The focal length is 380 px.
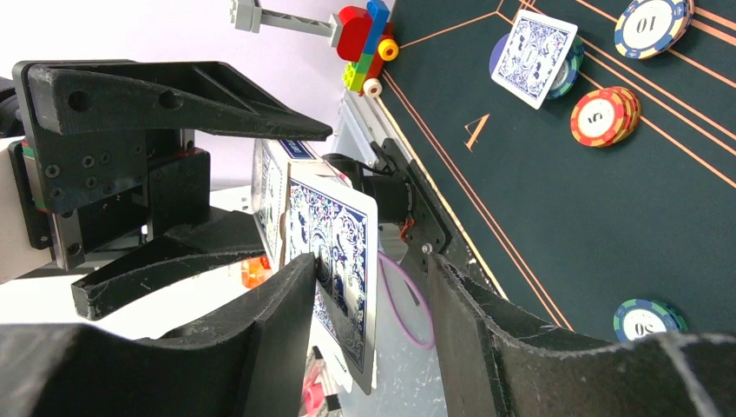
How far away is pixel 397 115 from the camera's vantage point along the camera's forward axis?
0.542 m

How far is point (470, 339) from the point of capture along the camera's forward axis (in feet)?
0.279

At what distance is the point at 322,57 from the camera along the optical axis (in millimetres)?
639

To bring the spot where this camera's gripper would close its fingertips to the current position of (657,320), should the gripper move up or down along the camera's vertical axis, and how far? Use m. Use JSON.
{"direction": "down", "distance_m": 0.042}

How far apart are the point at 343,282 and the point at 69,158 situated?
12.6 centimetres

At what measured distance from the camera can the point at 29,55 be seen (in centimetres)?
50.3

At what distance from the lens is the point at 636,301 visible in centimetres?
24.9

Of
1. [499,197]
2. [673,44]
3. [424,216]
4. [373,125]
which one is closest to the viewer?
[673,44]

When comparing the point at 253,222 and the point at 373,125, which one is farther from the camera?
the point at 373,125

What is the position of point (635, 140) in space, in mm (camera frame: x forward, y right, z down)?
(257, 180, -51)

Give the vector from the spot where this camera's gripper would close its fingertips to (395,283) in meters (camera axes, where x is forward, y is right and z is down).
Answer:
(0.395, 0.031, 0.074)

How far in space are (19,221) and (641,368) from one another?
8.37 inches

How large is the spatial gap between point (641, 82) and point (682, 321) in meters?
0.157

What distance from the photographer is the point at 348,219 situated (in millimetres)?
124

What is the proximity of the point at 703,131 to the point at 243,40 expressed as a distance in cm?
57.6

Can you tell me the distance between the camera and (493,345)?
7.0 centimetres

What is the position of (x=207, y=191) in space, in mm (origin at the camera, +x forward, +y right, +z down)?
(241, -107, -14)

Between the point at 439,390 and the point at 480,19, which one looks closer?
the point at 480,19

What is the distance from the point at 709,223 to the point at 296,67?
0.589 meters

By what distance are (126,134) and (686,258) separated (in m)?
0.323

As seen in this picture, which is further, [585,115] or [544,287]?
[544,287]

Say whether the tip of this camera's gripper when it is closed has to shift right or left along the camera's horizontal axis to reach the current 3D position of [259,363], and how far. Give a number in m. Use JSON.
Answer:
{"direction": "left", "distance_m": 0.020}

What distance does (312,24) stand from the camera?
0.491 m

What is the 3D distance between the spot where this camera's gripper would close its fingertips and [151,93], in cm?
12.0

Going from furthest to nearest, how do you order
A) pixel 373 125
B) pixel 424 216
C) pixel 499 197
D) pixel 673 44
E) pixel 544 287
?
pixel 373 125 > pixel 424 216 > pixel 499 197 > pixel 544 287 > pixel 673 44

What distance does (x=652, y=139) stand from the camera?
0.813ft

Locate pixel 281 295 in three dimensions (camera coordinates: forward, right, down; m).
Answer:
(0.096, -0.024, 0.021)
